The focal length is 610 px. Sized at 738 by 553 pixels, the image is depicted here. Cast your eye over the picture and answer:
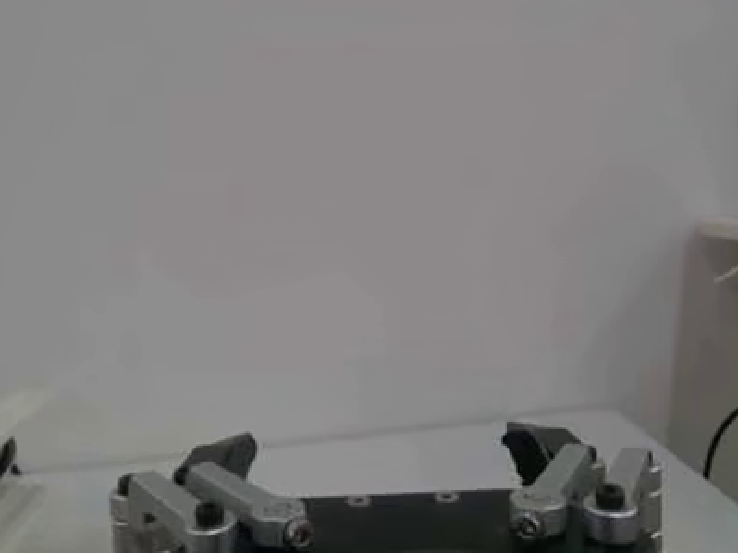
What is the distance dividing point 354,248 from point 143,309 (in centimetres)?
24.9

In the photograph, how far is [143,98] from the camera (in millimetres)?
642

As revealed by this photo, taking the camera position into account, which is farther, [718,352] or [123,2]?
[718,352]

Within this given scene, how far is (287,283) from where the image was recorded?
69.0cm

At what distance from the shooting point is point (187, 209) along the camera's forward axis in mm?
666

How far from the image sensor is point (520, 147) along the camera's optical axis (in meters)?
0.687

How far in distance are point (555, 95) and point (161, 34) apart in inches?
16.76

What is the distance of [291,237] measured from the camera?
681 millimetres

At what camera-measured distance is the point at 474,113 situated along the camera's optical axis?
67.6 cm

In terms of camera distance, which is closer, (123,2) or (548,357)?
(123,2)

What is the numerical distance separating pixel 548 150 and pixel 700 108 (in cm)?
18.0

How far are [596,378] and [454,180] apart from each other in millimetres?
300

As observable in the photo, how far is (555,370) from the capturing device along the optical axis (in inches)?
29.11

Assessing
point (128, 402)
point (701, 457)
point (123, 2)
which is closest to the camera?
point (123, 2)

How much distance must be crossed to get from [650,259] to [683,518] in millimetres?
319

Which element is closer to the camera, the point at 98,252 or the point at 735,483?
the point at 98,252

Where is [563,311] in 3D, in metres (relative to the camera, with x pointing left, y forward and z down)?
(-0.229, 0.727, 0.042)

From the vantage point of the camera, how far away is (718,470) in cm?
76.9

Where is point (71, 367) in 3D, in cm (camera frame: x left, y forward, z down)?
(34.4, 68.5, 10.4)

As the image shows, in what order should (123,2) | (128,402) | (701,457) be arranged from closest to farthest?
(123,2), (128,402), (701,457)

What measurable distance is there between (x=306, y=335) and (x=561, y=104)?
1.259 feet

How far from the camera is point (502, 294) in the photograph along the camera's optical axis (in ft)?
2.347

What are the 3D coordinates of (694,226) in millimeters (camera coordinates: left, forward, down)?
(-380, 725, -58)
